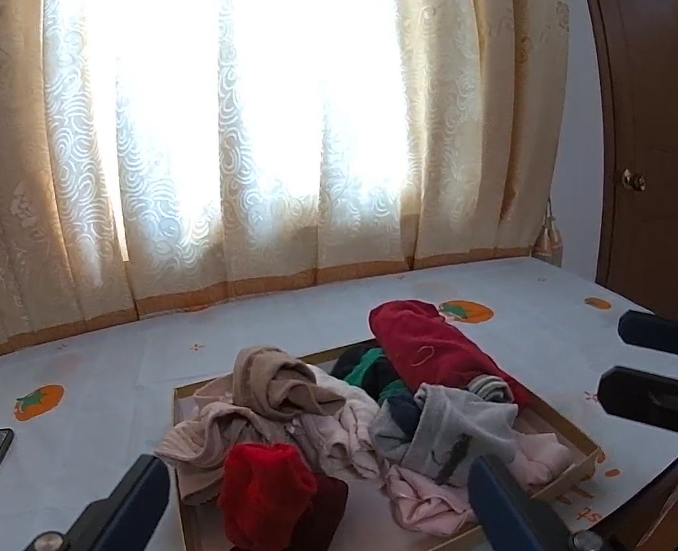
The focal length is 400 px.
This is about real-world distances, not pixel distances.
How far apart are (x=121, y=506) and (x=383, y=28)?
72.5cm

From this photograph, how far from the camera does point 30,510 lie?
22.0 centimetres

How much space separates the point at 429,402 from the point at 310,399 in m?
0.084

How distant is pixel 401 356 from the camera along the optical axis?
0.324 meters

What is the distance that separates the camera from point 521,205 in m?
0.767

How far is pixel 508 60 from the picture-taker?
64.0 cm

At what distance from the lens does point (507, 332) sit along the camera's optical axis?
49.3 cm

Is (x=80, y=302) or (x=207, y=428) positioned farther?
(x=80, y=302)

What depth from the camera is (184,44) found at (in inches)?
19.38

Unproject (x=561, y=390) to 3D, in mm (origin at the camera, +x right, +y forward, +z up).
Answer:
(237, 362, -110)

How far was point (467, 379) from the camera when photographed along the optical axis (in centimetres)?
27.5

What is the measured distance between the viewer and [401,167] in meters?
0.680

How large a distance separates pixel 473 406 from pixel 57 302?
0.627m

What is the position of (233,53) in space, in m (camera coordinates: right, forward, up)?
(-0.150, 0.522, 0.341)

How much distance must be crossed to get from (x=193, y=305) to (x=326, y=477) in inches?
18.60

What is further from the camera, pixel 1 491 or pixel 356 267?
pixel 356 267

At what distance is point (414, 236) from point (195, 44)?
500 millimetres

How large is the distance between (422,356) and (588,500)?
0.587 feet

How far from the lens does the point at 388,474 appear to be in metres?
0.251

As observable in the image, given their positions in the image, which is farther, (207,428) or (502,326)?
(502,326)

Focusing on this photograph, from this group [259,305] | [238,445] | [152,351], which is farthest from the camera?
[259,305]

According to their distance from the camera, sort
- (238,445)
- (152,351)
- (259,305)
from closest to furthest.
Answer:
(238,445) → (152,351) → (259,305)

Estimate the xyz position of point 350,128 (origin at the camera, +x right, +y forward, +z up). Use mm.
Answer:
(21, 626, 242)
